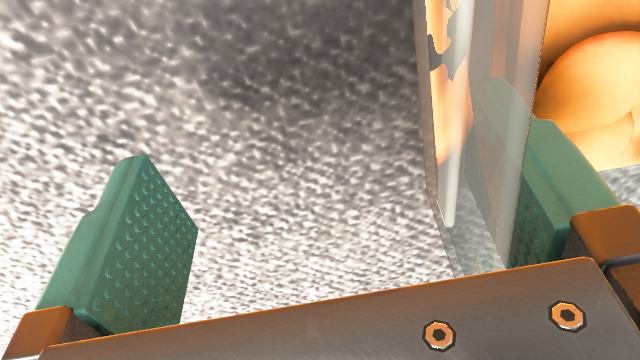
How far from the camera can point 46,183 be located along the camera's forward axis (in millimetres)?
196

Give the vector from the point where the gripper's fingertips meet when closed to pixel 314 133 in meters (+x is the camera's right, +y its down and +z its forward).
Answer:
(-0.001, -0.016, 0.052)

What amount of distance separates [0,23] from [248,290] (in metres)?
0.19

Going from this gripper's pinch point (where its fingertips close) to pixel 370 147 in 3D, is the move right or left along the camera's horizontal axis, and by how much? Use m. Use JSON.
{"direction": "right", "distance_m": 0.025}

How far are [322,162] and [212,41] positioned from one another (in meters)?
0.07

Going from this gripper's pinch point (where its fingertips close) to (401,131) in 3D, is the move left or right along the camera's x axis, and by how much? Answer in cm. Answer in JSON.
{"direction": "right", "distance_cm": 3.9}

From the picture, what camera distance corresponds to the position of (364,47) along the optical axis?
156 mm

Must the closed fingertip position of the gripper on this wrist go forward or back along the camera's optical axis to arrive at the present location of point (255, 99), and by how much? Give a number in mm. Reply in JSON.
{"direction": "forward", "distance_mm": 38}

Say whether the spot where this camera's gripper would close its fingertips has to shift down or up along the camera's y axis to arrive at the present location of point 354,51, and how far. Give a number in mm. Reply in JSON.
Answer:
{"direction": "up", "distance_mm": 44}

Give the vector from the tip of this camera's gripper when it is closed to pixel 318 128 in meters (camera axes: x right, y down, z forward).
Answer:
(0.001, -0.018, 0.050)

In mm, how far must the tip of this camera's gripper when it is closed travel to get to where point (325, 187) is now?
77

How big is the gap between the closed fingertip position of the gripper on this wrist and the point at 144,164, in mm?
51

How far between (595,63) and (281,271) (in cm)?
19.8

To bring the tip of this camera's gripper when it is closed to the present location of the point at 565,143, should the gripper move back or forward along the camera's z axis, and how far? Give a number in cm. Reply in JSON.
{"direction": "back", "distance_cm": 4.3}

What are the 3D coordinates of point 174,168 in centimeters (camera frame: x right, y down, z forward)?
(-6.9, -0.5, 19.3)

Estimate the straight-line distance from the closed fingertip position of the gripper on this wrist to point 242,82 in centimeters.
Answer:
5.5

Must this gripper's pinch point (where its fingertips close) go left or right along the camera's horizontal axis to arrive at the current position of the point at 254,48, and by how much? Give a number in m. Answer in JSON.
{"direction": "left", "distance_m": 0.023}

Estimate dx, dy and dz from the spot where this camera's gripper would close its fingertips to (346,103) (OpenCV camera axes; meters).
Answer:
(0.013, -0.028, 0.042)

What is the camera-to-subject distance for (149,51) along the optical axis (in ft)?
0.50

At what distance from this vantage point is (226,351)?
65 mm
